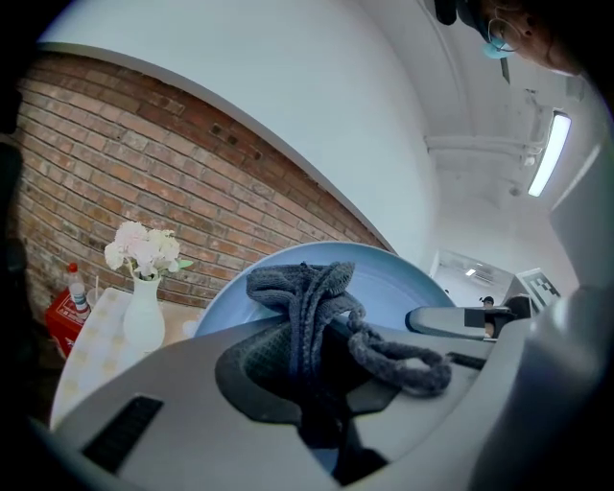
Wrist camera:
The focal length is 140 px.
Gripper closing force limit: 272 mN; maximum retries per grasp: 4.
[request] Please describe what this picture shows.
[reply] A wide-angle view from a gripper shows a dark grey knitted or towel-like item held in front of a light blue round surface, with a vase of pale flowers on a checked tablecloth and a brick wall behind.
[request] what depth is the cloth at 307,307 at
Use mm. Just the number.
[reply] 90
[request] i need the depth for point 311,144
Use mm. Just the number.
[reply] 516
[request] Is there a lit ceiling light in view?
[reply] Yes, a lit ceiling light is visible.
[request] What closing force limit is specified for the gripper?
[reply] The specified closing force limit is 272 mN.
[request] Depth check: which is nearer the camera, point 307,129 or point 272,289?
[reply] point 272,289
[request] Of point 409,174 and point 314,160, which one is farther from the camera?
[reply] point 409,174
